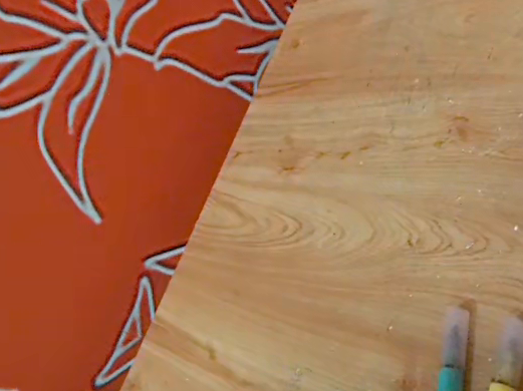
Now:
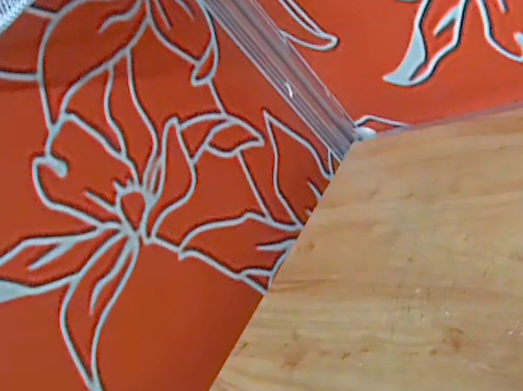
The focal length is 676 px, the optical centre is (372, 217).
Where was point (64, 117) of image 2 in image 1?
out of view
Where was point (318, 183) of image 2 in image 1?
out of view
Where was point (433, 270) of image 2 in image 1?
[432, 57]
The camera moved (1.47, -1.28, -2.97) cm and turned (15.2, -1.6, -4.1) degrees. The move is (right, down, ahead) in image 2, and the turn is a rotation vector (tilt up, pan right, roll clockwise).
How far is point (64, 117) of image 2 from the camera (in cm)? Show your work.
Match in image 1: out of view, so can't triangulate
Depth by eye ~ 65.9 cm
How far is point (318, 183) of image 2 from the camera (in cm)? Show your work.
Match in image 1: out of view, so can't triangulate
Depth by eye ~ 86.7 cm
